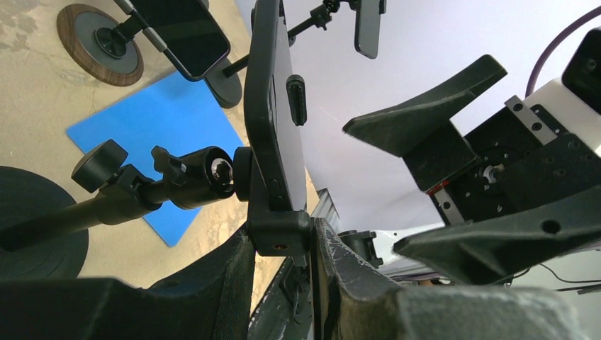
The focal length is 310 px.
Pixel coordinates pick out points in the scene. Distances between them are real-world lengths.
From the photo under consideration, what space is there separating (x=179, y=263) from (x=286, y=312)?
9.12 inches

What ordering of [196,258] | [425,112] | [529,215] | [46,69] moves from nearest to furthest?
1. [529,215]
2. [425,112]
3. [46,69]
4. [196,258]

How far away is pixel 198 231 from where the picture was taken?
0.394m

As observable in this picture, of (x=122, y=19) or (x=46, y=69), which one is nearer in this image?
(x=46, y=69)

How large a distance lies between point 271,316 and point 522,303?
48.9cm

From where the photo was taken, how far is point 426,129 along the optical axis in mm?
243

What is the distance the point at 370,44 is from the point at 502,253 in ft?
1.178

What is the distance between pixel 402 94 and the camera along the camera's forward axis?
2.378 feet

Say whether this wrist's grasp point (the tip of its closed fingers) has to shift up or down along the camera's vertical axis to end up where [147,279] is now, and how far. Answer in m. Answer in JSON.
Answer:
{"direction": "down", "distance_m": 0.084}

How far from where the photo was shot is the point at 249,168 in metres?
0.134

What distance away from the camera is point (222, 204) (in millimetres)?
451

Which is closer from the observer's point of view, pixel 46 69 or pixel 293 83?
pixel 293 83

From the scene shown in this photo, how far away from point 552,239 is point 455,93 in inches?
4.54

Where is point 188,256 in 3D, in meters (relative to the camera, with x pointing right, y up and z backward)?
(-0.141, -0.101, -0.367)

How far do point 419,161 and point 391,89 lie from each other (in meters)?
0.524

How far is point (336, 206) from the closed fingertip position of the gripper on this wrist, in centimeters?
73.5

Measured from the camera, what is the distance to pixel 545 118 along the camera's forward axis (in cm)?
20.5

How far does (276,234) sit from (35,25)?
33.9cm

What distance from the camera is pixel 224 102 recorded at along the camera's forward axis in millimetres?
519

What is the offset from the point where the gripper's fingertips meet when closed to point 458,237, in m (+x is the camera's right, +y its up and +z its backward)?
(0.089, -0.010, -0.013)

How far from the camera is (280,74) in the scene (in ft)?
0.366

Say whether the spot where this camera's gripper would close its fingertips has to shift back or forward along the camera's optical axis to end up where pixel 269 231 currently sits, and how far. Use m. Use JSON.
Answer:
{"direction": "back", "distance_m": 0.029}

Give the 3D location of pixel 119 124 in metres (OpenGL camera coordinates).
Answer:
(-0.203, 0.053, -0.330)

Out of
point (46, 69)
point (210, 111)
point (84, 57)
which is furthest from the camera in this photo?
point (210, 111)

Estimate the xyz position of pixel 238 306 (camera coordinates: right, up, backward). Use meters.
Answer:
(-0.023, -0.045, -0.103)

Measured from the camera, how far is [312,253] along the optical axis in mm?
132

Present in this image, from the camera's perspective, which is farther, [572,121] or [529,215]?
[572,121]
